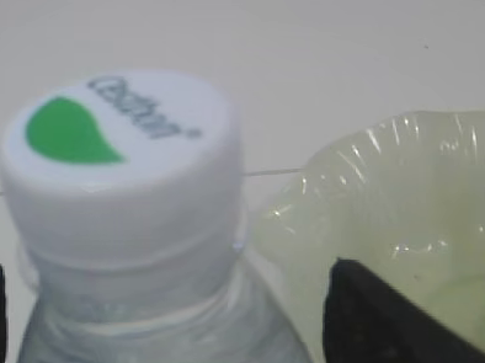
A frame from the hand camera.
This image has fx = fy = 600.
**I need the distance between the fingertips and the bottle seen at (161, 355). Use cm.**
Around 4.0 cm to the bottle seen at (161, 355).

